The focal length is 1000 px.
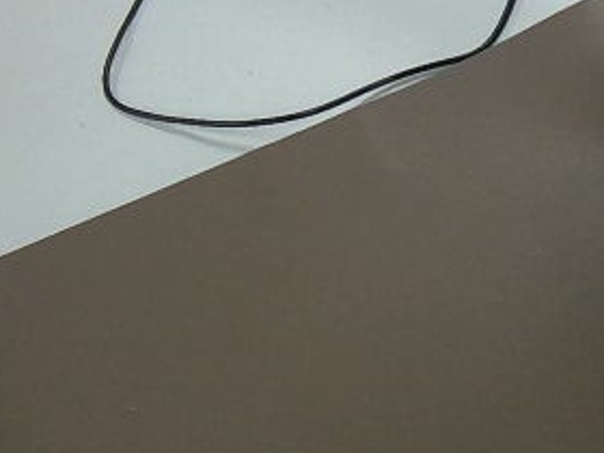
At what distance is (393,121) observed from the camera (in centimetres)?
35.5

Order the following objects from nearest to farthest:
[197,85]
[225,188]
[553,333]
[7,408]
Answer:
[553,333]
[7,408]
[225,188]
[197,85]

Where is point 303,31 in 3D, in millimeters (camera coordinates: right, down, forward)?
(1, -105, 546)

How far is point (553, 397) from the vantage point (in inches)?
11.04

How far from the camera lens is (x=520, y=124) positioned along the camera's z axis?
339 mm

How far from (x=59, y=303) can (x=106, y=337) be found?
0.025 metres

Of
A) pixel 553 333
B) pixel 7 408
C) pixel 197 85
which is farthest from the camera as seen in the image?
pixel 197 85

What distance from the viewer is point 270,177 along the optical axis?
356 millimetres

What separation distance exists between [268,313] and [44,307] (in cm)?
8.1

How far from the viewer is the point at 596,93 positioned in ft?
1.107

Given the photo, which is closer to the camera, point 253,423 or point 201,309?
point 253,423

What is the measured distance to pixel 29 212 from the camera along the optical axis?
1.712 ft

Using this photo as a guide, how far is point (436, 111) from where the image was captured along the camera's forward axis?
35.2cm

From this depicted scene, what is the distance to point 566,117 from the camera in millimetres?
336

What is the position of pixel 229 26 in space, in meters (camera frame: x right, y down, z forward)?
(-0.039, -0.109, 0.563)

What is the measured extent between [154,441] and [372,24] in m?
0.295

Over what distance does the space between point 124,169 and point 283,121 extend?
0.085m

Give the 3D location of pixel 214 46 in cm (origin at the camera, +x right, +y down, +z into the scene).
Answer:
(-4.7, -9.8, 55.7)

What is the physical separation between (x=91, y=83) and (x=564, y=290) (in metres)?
0.344

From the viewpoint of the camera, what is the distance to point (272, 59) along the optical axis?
1.769 ft

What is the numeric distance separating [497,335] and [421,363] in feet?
0.080

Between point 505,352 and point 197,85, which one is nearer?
point 505,352

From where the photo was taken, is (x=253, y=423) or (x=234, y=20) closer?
(x=253, y=423)
